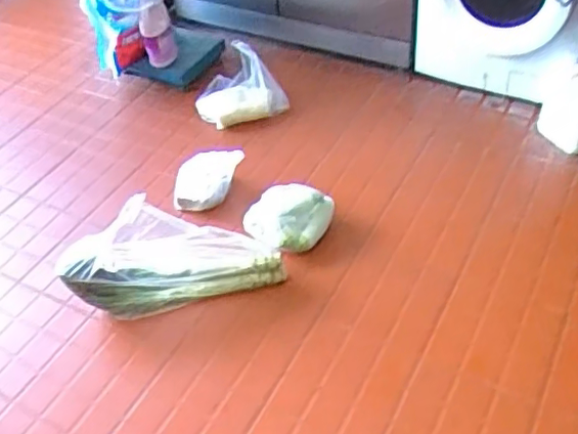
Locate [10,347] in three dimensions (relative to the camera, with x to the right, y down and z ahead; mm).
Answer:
(-772, 362, 1714)

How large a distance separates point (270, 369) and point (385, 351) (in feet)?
0.983

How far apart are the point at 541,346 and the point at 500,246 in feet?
1.058

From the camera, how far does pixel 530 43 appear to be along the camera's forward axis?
6.481 feet

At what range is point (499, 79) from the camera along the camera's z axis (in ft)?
6.988

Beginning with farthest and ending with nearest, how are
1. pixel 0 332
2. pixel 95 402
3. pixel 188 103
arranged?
pixel 188 103 → pixel 0 332 → pixel 95 402

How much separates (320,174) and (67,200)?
0.935 meters

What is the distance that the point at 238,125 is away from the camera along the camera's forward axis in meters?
2.282

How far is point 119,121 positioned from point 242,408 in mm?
1270

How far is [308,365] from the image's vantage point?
159.9 centimetres

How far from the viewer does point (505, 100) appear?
219.2 cm

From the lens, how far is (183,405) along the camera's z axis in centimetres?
155.2

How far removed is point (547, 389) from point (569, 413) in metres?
0.069

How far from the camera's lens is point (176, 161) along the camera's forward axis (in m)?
1.977

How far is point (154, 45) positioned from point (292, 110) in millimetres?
580

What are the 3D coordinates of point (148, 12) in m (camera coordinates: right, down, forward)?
(-0.480, -0.699, 2.116)

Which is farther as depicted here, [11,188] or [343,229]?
[11,188]

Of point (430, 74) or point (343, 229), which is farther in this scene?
point (430, 74)

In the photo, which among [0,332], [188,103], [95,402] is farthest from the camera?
[188,103]

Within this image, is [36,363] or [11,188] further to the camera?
[11,188]

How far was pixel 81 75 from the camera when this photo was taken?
8.403ft

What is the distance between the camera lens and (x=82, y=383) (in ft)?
5.305

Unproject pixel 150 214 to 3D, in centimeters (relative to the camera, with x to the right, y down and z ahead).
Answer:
(-36.8, -0.7, 164.4)
